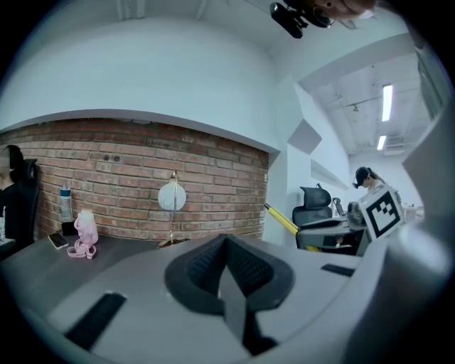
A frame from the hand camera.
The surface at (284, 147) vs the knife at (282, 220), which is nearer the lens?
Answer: The knife at (282, 220).
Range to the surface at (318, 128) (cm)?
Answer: 72.1 cm.
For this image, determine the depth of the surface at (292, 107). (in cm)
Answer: 66.0 cm.
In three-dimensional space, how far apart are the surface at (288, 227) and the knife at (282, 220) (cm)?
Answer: 1.9 cm.
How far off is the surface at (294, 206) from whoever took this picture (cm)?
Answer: 73.9 cm.
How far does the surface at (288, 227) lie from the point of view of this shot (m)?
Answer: 0.199 m.
